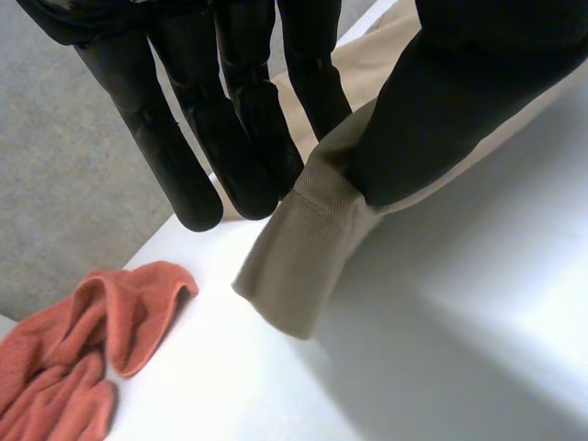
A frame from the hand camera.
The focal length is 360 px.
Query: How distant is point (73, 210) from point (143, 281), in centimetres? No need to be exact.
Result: 25 cm
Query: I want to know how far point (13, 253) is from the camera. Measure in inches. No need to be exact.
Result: 24 in
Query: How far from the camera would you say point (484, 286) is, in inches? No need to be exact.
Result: 8 in
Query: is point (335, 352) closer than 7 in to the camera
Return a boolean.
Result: false
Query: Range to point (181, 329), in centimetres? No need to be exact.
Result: 38 cm
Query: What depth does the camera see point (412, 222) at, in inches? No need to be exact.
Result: 11 in
